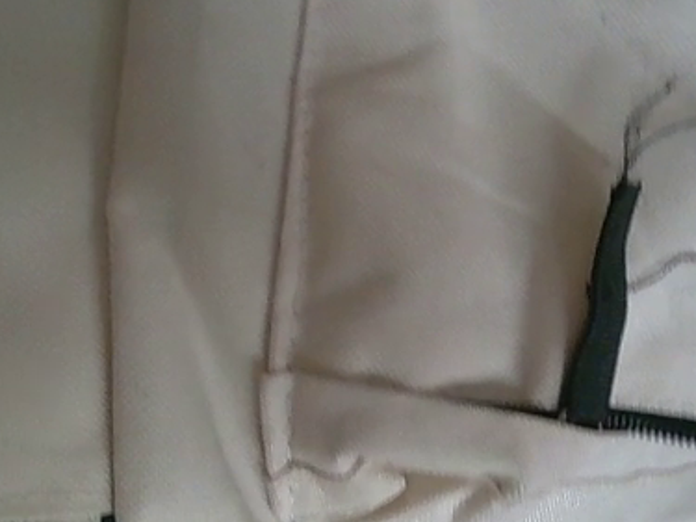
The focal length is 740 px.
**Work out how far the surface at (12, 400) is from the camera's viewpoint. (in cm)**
15.3

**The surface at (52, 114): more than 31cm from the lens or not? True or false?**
False

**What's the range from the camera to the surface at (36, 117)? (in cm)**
16.0

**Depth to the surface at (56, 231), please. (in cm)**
16.0

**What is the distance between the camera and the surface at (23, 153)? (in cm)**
15.8

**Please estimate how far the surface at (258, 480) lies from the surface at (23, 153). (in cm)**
8.8

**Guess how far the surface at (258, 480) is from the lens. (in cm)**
17.4

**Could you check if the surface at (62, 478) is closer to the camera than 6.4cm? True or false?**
False

